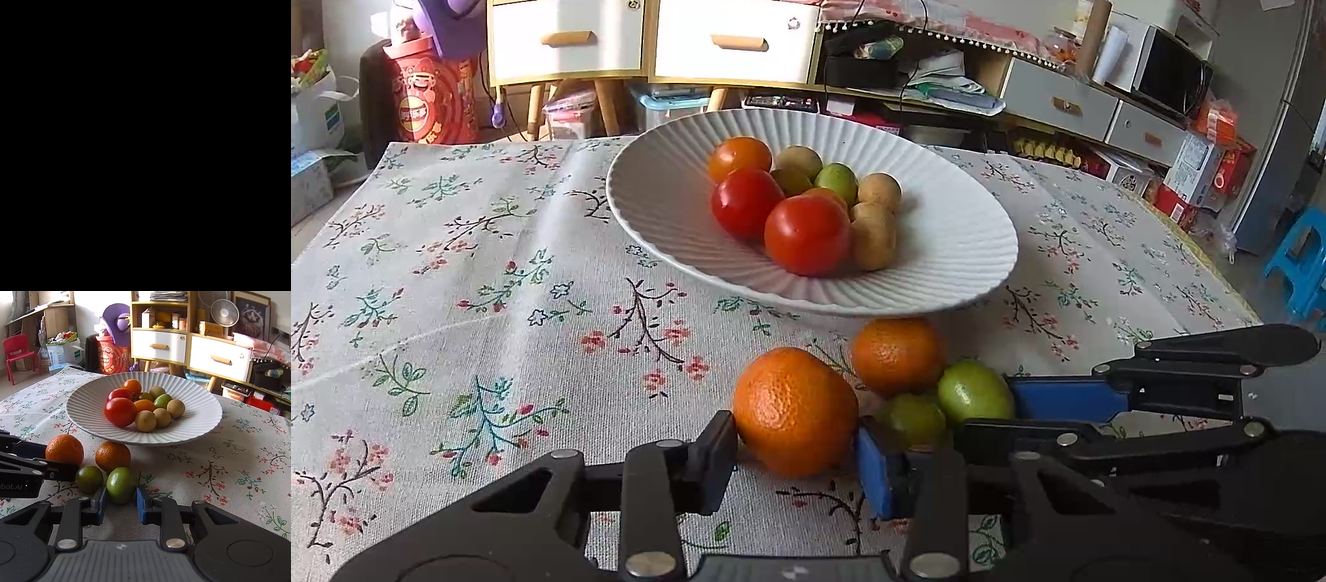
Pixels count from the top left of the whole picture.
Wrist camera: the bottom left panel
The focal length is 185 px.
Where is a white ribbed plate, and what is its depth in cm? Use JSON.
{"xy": [201, 422], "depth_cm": 20.3}
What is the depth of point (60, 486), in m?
0.180
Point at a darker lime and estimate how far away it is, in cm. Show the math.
Position in the image: (88, 478)
Edges: (78, 487), (100, 470)
Apparent span = √((100 − 78)² + (487 − 470)²) = 28 px
True span ≈ 2.6 cm
Depth = focal length × true span / apparent span = 185 × 2.6 / 28 = 17.2 cm
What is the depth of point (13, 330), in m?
1.671
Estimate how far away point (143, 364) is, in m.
1.196
